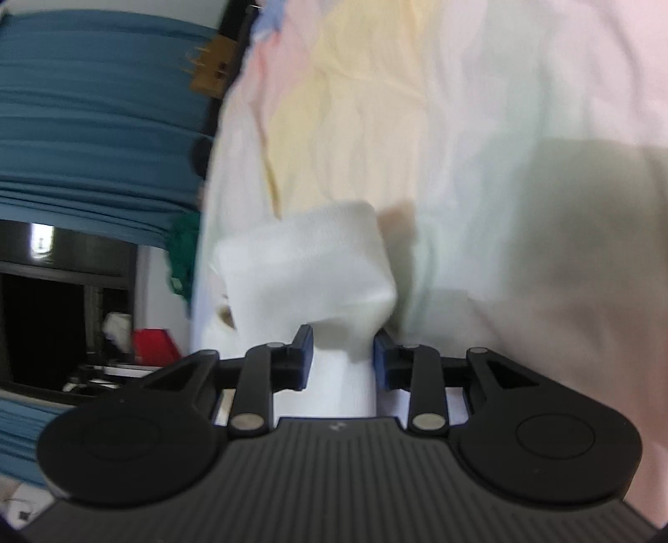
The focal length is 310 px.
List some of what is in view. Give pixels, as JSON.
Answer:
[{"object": "garment", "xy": [309, 259]}]

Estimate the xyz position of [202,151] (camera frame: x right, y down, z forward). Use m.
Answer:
(-0.612, -0.491, 1.221)

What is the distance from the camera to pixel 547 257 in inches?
4.51

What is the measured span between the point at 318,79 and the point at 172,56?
1823mm

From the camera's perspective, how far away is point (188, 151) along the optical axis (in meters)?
1.548

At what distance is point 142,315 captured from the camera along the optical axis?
1.542m

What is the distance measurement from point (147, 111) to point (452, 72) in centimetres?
185.1

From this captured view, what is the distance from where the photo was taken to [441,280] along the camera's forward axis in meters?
0.160

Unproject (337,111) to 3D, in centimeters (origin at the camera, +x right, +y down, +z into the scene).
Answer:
(-0.3, -13.9, 26.3)

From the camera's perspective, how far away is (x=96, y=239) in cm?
146.1

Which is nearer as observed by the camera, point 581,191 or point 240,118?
point 581,191

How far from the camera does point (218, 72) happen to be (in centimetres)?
133.4

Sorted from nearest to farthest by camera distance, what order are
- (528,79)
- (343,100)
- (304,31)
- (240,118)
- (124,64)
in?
(528,79), (343,100), (304,31), (240,118), (124,64)

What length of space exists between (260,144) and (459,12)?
1.058ft

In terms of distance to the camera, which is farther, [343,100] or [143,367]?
[143,367]

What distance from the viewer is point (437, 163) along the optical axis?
0.550ft

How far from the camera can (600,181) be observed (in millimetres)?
92

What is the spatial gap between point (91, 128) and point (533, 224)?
1995 millimetres
